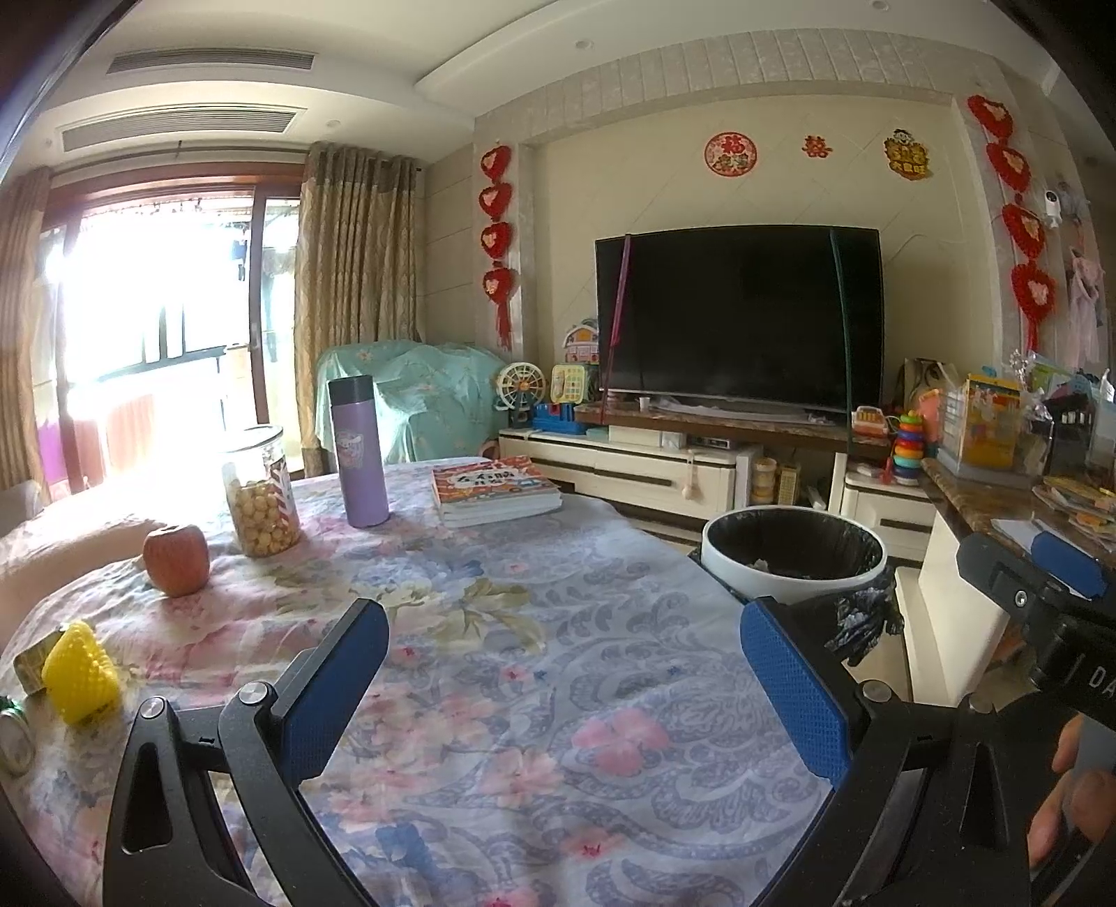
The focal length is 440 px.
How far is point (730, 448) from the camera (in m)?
1.505
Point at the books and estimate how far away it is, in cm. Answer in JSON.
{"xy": [494, 489], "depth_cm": 53.8}
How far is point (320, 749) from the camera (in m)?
0.065
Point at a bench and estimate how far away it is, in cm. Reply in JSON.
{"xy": [559, 670], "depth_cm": 26.4}
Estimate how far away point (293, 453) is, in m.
1.995
